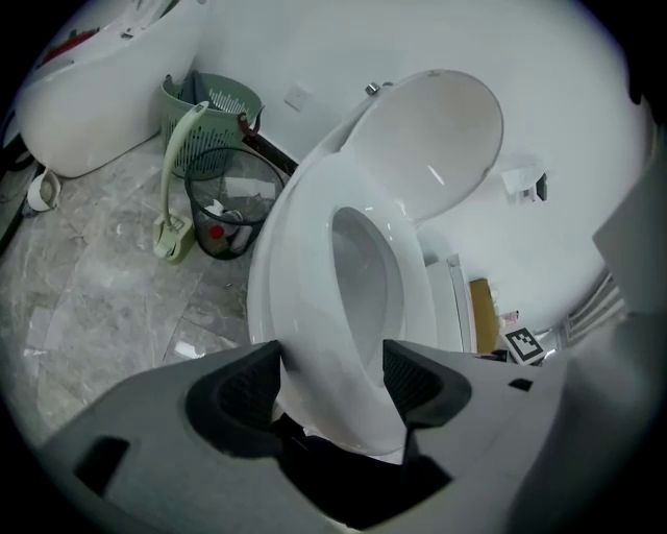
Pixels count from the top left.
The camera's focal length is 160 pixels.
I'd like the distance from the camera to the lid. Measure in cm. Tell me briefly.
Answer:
The range from the camera to the lid is 27.5cm.
